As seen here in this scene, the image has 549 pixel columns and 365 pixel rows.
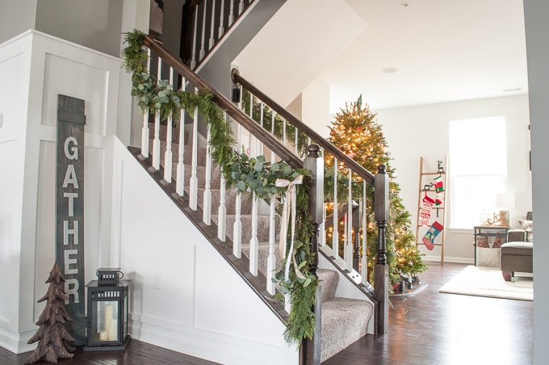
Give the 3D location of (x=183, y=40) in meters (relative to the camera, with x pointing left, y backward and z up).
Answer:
(1.07, -4.95, 1.66)

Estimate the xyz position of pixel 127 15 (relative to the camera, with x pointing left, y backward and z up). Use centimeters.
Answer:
(116, -332, 131)

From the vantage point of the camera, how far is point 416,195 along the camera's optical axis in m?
8.69

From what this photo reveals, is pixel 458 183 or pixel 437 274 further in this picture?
pixel 458 183

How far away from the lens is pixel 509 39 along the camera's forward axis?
5355 mm

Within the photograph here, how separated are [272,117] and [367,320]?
6.88 ft

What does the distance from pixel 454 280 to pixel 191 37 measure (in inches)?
187

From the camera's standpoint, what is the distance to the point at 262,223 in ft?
11.1

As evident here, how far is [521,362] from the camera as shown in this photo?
8.61 ft

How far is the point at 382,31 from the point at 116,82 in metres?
3.39

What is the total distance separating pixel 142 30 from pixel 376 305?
9.28 ft

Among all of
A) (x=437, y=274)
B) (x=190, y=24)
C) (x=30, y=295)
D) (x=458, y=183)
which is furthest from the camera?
(x=458, y=183)

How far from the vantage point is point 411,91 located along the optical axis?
7793mm

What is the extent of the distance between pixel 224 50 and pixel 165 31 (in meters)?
1.55

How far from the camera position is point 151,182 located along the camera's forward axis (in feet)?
9.80

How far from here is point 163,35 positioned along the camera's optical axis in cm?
537

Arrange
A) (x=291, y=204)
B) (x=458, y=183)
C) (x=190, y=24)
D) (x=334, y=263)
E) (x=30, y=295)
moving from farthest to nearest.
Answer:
(x=458, y=183), (x=190, y=24), (x=334, y=263), (x=30, y=295), (x=291, y=204)

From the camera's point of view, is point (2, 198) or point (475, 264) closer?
point (2, 198)

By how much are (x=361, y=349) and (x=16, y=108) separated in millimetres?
2822

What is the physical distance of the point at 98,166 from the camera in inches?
124

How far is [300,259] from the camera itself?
219cm

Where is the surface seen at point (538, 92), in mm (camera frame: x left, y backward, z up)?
(-1125, -1793, 383)

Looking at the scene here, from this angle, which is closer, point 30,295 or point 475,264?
point 30,295
